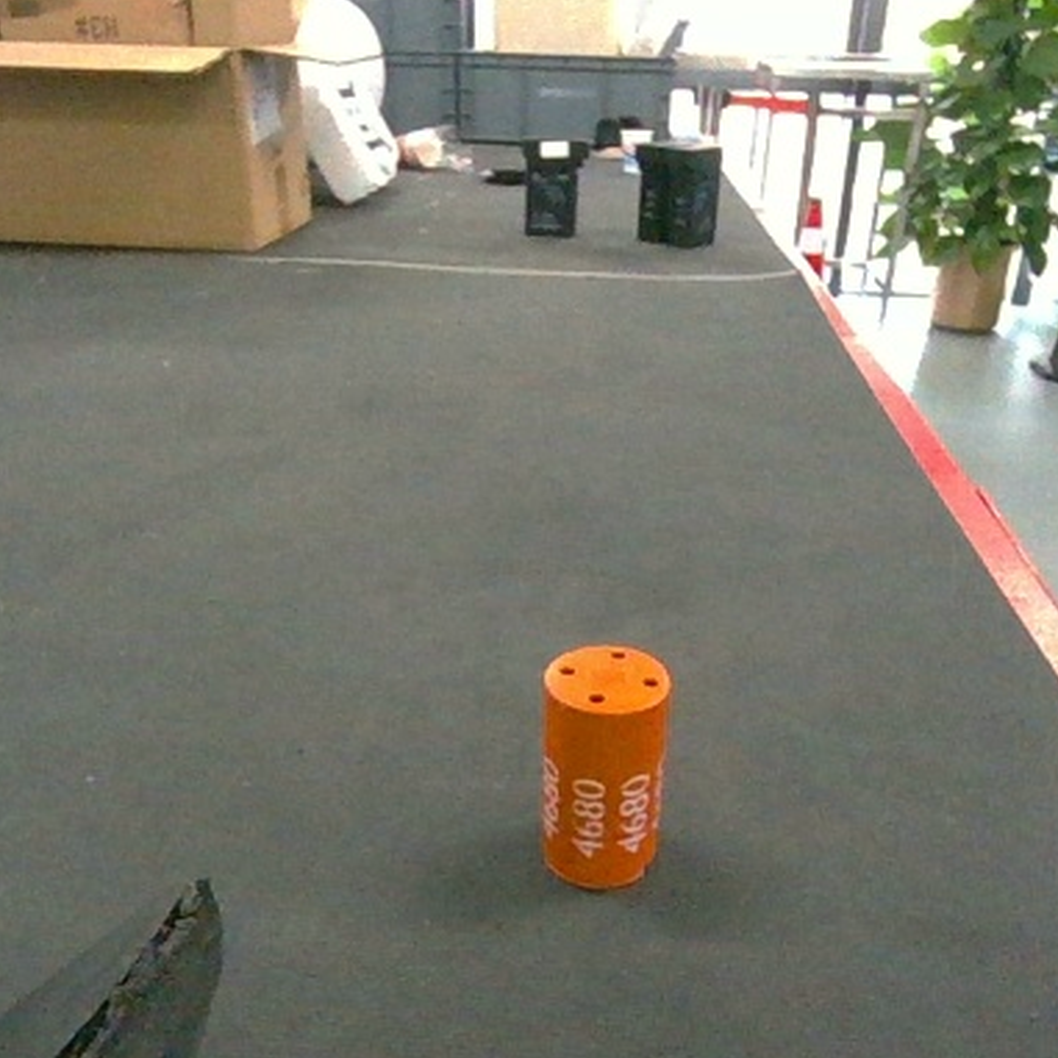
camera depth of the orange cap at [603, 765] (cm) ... 37.9
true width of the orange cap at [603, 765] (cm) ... 4.3
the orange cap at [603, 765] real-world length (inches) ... 3.5
